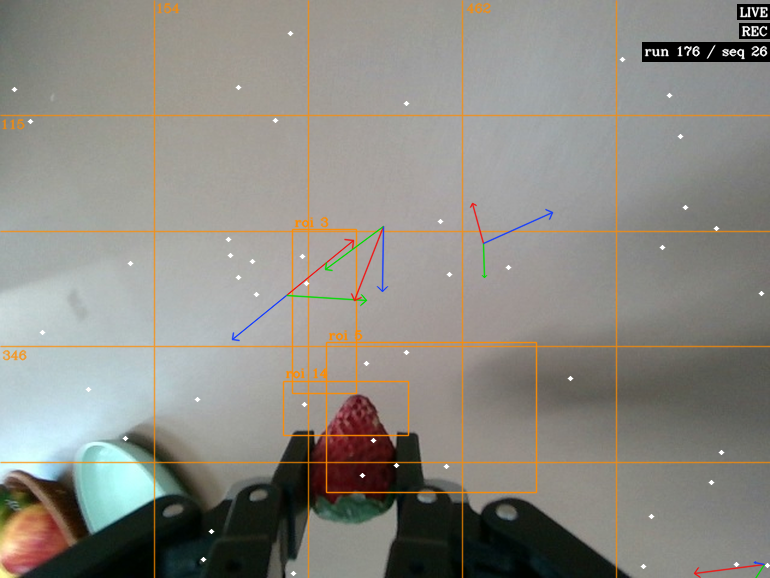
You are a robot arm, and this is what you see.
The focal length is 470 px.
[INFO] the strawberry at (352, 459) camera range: 13.4 cm
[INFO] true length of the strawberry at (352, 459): 3.6 cm
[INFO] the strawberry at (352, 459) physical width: 2.5 cm
